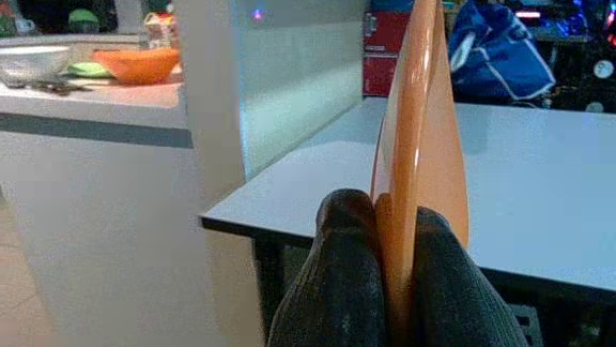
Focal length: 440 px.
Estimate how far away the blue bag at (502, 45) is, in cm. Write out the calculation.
Real size ≈ 22.4 cm
Endpoints: (502, 5), (502, 97)
Size in the image = 97 - 5 = 92 px
Distance = focal length * real size / size in the image = 440 * 22.4 / 92 = 107.1 cm
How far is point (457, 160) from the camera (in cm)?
19.6
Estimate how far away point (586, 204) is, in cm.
51.0
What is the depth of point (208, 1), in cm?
55.1
